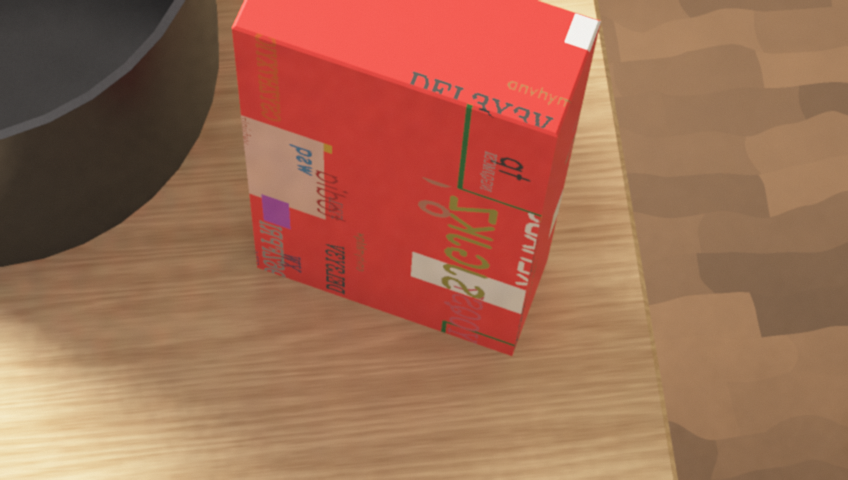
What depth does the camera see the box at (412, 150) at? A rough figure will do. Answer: 57 centimeters
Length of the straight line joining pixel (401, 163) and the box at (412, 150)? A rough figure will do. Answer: 1 centimeter
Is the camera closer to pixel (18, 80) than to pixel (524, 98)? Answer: No
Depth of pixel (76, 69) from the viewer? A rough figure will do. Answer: 72 centimeters
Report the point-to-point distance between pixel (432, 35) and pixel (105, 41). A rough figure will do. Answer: 21 centimeters
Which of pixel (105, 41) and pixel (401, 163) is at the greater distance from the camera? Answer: Pixel (105, 41)
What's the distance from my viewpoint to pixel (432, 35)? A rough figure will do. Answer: 54 centimeters
